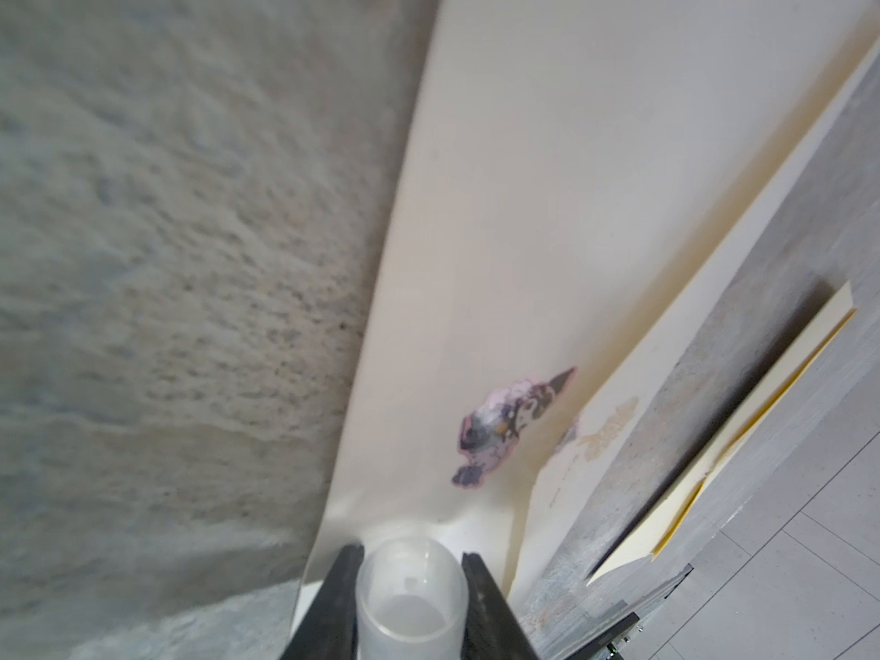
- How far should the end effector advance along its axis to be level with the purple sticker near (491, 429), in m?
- Around 0.014 m.
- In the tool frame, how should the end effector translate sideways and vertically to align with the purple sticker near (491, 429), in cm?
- Right by 2.4 cm; up by 2.8 cm.
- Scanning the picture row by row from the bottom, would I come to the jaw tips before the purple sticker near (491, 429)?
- Yes.
